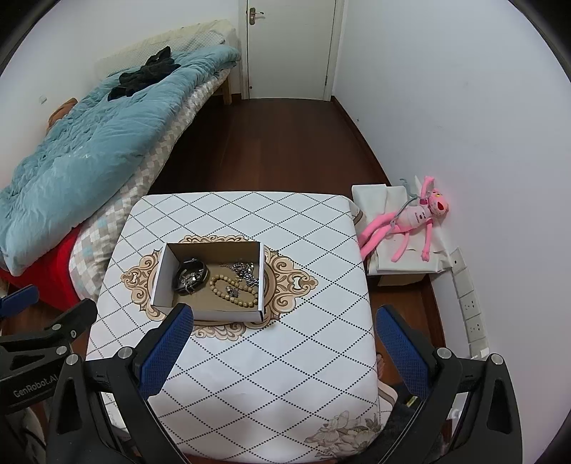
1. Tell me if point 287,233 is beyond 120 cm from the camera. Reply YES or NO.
NO
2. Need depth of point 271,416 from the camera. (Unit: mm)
271 mm from the camera.
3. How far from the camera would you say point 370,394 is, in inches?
Approximately 11.4 in.
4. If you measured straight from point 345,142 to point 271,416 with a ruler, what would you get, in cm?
169.2 cm or so.
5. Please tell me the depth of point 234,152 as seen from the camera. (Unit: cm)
About 136.4 cm.
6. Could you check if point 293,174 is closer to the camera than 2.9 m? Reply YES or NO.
YES
